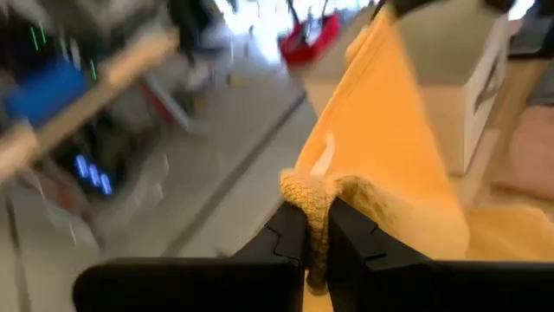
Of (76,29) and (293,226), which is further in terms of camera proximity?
(76,29)

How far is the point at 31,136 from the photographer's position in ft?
6.277

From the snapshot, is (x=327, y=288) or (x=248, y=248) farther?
(x=327, y=288)

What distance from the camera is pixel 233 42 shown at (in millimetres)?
3629

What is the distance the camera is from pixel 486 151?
1.668 feet

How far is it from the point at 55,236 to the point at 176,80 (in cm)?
212.9

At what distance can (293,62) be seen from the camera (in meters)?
2.447

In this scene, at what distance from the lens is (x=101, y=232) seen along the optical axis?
2.238 metres

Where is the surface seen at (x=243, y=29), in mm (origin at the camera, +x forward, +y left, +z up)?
(3528, 454, 1634)

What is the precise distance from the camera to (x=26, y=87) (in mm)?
2026

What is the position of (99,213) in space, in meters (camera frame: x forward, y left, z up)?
(2.462, 1.599, -0.488)

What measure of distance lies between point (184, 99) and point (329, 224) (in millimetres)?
3476

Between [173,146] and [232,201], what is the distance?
1215mm

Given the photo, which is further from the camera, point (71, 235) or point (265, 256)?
point (71, 235)

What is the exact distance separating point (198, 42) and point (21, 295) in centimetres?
306.3

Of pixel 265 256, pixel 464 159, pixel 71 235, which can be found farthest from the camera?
pixel 71 235

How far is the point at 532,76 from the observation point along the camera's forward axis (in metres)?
0.574

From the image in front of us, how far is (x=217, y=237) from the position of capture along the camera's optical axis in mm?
1690

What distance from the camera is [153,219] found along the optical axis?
206.8 cm

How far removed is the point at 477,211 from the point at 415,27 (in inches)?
15.13

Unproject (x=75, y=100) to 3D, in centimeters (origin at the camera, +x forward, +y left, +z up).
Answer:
(198.7, 146.0, 41.2)

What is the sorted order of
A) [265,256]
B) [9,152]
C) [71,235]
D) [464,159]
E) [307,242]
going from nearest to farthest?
[265,256] → [307,242] → [464,159] → [9,152] → [71,235]

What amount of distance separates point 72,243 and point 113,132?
4.783 ft
